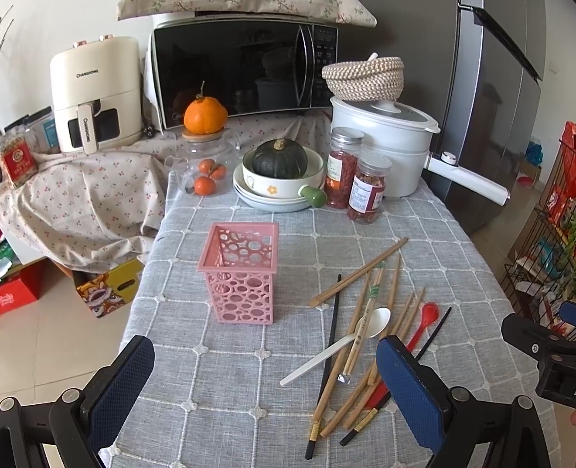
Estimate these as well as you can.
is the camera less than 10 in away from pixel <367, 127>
No.
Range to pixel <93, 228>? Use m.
Approx. 0.529 m.
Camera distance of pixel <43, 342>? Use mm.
Approx. 505 mm.
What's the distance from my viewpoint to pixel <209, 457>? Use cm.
Approx. 18.0 cm.
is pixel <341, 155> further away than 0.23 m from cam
Yes.
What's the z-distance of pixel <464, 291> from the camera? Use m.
Approx. 0.365 m.
